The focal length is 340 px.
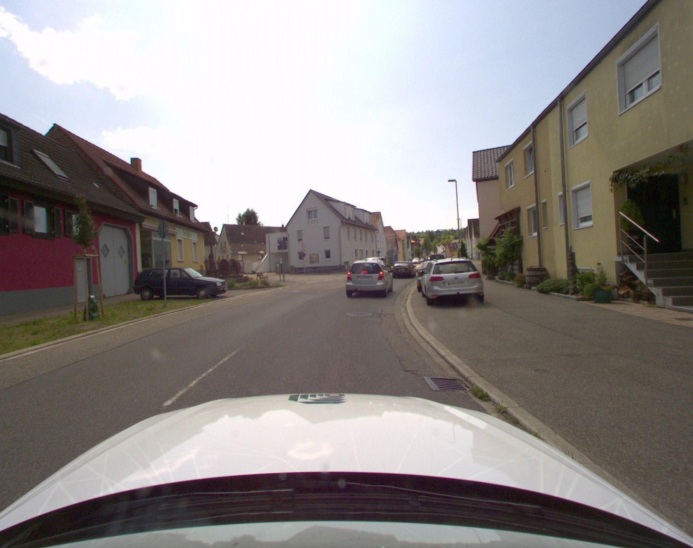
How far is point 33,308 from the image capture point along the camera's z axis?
11284mm

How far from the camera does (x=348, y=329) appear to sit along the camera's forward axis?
7.96m

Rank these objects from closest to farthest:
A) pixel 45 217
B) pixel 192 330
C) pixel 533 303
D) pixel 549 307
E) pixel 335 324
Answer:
pixel 192 330
pixel 335 324
pixel 549 307
pixel 533 303
pixel 45 217

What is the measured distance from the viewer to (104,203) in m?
15.0

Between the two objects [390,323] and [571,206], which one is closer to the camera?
[390,323]

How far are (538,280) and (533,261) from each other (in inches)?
110

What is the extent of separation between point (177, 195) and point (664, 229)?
2659cm

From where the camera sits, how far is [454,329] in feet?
24.9

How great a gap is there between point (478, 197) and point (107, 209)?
2365 centimetres

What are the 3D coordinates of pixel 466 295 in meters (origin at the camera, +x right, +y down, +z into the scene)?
(3.52, 0.63, 10.77)

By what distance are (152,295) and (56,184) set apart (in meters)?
5.60

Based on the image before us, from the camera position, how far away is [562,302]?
399 inches

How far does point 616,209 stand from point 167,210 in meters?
25.1

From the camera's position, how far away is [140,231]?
1956cm

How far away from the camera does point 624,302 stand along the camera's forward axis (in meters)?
9.74

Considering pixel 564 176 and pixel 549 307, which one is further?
pixel 564 176

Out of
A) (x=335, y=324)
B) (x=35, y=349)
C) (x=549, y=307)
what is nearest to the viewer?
(x=35, y=349)

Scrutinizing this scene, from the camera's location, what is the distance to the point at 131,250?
18.4 meters

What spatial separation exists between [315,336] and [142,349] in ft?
10.8

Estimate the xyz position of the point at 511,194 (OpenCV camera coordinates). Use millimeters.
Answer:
(8511, -4136, 18921)

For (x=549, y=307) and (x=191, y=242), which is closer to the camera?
(x=549, y=307)

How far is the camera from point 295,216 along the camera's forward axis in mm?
47861

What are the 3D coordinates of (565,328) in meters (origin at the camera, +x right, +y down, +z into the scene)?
(4.05, 1.00, 6.97)
